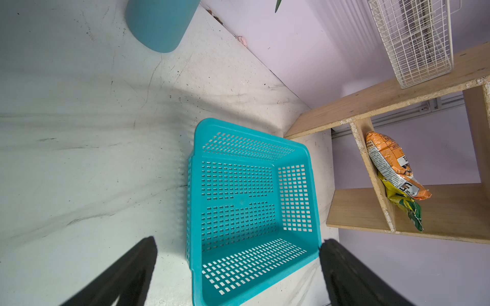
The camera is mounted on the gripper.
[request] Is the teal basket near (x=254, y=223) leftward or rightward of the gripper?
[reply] right
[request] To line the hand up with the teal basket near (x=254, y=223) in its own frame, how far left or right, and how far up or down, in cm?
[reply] right: 3.2 cm; down: 26.1 cm
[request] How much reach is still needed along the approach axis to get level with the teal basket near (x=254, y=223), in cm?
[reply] 24.7 cm
